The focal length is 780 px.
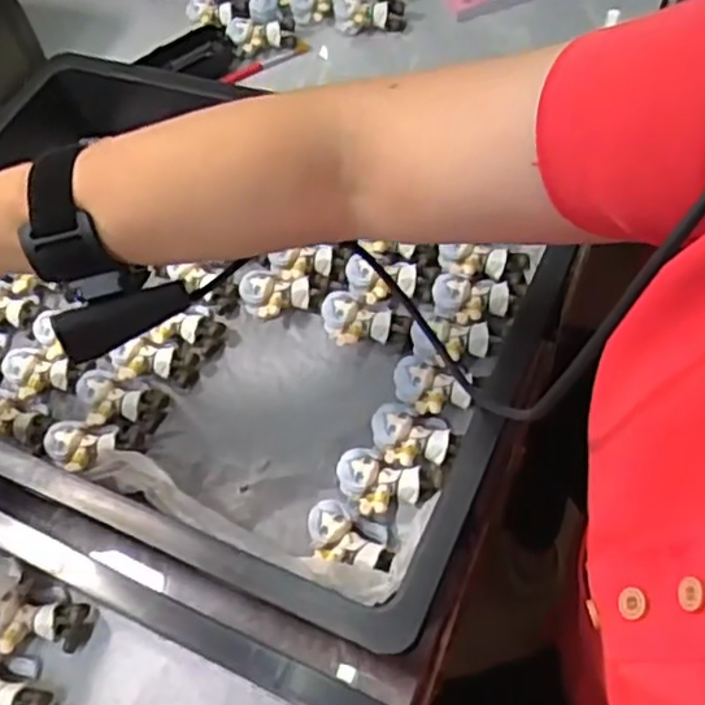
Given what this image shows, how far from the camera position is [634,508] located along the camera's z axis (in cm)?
29.0

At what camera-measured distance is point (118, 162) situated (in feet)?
1.19

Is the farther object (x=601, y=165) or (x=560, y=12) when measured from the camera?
(x=560, y=12)

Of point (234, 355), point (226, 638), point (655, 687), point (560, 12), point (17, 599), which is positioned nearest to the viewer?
point (655, 687)

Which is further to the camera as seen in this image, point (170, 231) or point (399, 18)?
point (399, 18)

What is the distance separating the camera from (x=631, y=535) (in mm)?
291

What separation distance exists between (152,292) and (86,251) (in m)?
0.04

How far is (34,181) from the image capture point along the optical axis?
37.1 cm

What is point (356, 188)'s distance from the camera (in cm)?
34.9

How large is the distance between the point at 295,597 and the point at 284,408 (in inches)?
6.19

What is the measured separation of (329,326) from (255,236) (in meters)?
0.14

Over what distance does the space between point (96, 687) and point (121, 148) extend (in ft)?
0.94

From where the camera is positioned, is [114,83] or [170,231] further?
[114,83]

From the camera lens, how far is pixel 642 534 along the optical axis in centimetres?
28.8

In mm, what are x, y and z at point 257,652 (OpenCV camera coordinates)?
(-42, 133, 351)

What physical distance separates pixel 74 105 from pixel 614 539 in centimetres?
49.3

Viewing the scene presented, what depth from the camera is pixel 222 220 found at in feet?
1.20

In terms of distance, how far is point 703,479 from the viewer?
10.48 inches

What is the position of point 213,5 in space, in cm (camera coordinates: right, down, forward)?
(-11.1, -27.8, 62.6)

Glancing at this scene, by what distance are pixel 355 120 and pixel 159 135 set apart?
3.68 inches

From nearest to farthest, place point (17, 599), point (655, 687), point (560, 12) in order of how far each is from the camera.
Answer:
point (655, 687)
point (17, 599)
point (560, 12)

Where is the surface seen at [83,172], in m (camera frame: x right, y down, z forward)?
(-0.124, -0.083, 0.365)

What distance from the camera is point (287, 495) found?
46.8 cm
